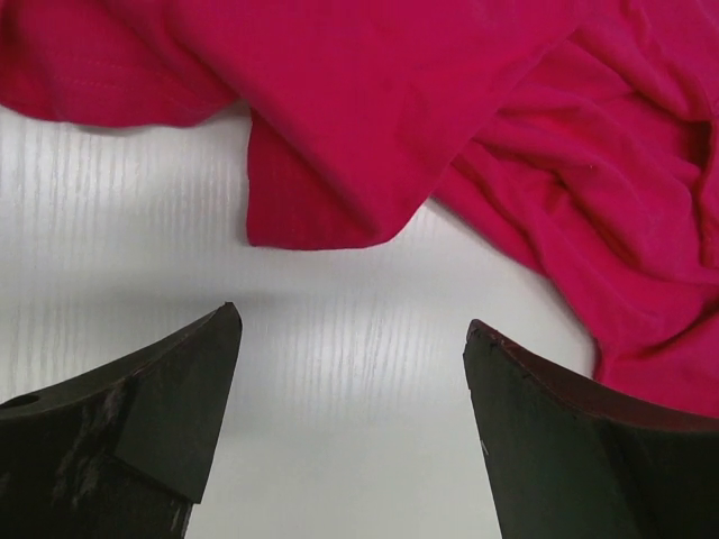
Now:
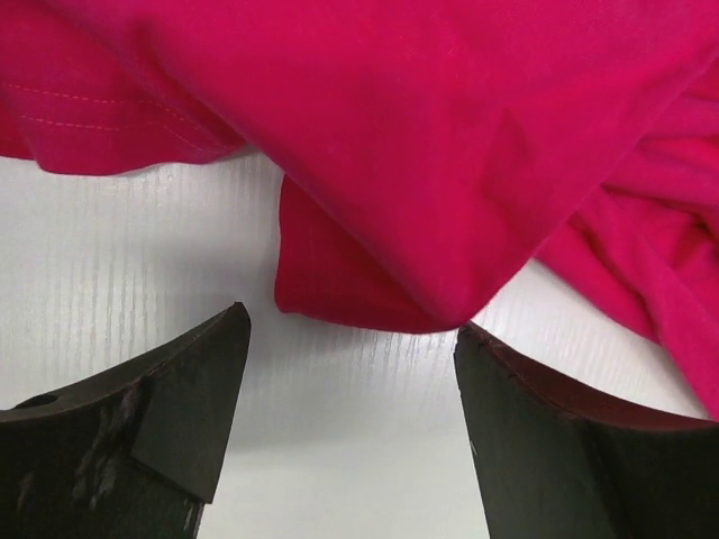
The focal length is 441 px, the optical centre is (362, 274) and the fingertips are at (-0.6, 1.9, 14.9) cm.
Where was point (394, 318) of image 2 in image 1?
[343, 236]
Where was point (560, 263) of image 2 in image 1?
[460, 204]
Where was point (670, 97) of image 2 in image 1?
[516, 79]
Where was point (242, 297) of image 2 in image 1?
[218, 236]
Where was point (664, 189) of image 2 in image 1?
[528, 148]
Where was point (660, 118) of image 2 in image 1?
[511, 93]
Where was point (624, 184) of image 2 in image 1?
[497, 142]
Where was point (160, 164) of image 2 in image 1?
[152, 125]
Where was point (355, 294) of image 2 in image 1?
[311, 222]
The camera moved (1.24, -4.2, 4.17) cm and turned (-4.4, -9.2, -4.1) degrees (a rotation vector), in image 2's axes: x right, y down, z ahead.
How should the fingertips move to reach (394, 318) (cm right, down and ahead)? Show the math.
Same point in image 1: (343, 236)
Lens distortion: small
Without the rotation = (343, 236) rotated by (4.4, 9.2, 4.1) degrees = (418, 202)
Disparity in y = 202 - 318 = -116 px
Pixels from centre = 202 - 274 = -72 px
Depth = (focal length × move down - pixels from centre × move ahead) / disparity = (441 × (-4.2) - (-72) × 4.17) / (-116) = (-1852.2 - (-300.24)) / (-116) = -1551.96 / (-116) = 13.4 cm
Right of the camera = (x - centre x) × depth / focal length = (394 - 362) × 13.4 / 441 = 1.0 cm
Down from the camera = (y - centre y) × depth / focal length = (318 - 274) × 13.4 / 441 = 1.3 cm
From the fingertips = (right, down, depth) - fingertips = (1.0, 1.3, 13.4) - (-0.6, 1.9, 14.9) = (1.6, -0.6, -1.5) cm
Would closing now pinch that exact spot? maybe
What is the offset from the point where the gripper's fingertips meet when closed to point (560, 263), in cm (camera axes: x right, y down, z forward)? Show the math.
Same point in image 1: (460, 204)
Lens distortion: small
Without the rotation = (460, 204) rotated by (4.4, 9.2, 4.1) degrees = (546, 174)
Disparity in y = 174 - 263 = -89 px
Pixels from centre = 174 - 274 = -100 px
Depth = (focal length × move down - pixels from centre × move ahead) / disparity = (441 × (-4.2) - (-100) × 4.17) / (-89) = (-1852.2 - (-417)) / (-89) = -1435.2 / (-89) = 16.1 cm
Right of the camera = (x - centre x) × depth / focal length = (560 - 362) × 16.1 / 441 = 7.2 cm
Down from the camera = (y - centre y) × depth / focal length = (263 - 274) × 16.1 / 441 = -0.4 cm
From the fingertips = (right, down, depth) - fingertips = (7.2, -0.4, 16.1) - (-0.6, 1.9, 14.9) = (7.8, -2.3, 1.2) cm
Would closing now pinch that exact spot? no
